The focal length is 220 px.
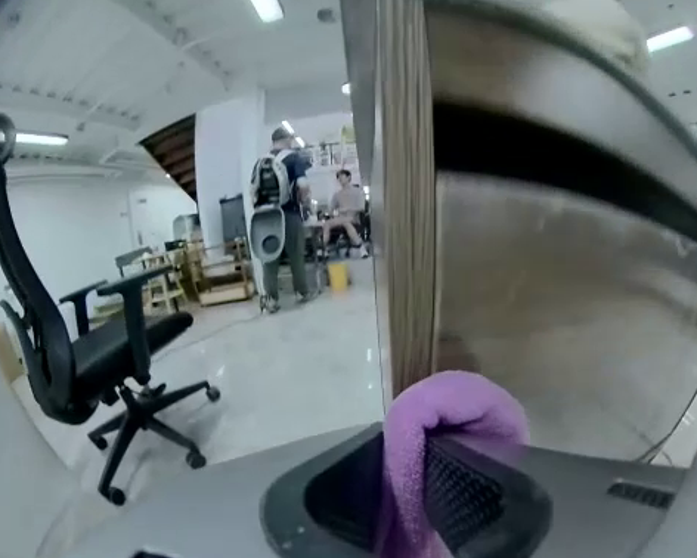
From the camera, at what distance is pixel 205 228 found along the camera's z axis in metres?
2.965

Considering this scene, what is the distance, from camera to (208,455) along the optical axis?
611 millimetres

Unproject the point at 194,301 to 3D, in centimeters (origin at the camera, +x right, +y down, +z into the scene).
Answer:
(-198.7, 23.4, 266.4)

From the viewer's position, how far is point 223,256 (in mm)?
2926

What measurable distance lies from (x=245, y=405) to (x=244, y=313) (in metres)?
1.391

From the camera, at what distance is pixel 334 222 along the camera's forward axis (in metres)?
3.261

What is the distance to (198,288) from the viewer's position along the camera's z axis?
274.6 centimetres

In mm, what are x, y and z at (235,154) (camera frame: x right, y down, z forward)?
(-1507, -1647, 2738)

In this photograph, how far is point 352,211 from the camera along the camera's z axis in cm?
333.5

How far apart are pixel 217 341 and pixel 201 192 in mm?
2363

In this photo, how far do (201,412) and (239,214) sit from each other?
2734 millimetres

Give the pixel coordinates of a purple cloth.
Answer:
[405, 474]

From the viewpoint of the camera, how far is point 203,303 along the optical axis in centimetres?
261.1

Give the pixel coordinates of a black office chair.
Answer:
(77, 337)

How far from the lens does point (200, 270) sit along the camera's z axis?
2.803 meters

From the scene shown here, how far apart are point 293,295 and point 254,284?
0.593 meters
